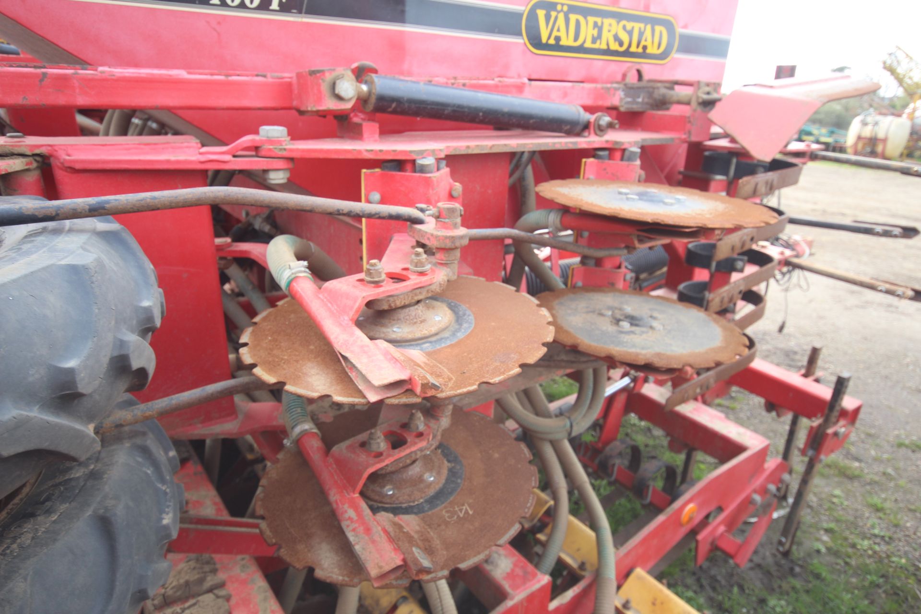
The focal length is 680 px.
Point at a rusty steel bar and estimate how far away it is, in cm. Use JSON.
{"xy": [183, 401], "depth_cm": 88.7}
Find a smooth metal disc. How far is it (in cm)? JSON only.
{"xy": [460, 357], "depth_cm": 85.5}
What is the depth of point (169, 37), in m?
1.089
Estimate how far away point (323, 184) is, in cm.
118.4
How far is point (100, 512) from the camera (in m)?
0.768
